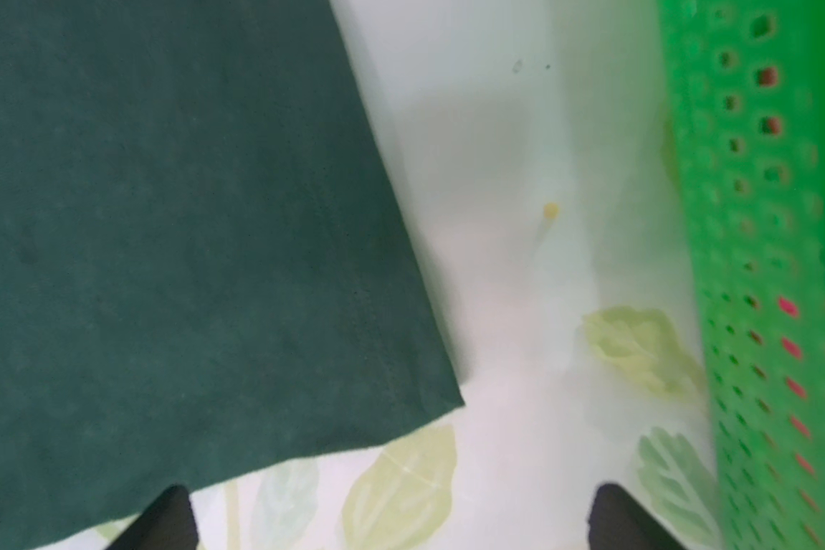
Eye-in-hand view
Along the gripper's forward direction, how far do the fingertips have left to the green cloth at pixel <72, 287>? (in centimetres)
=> roughly 5.4 cm
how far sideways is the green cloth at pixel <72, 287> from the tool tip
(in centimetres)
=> left by 9.4 cm
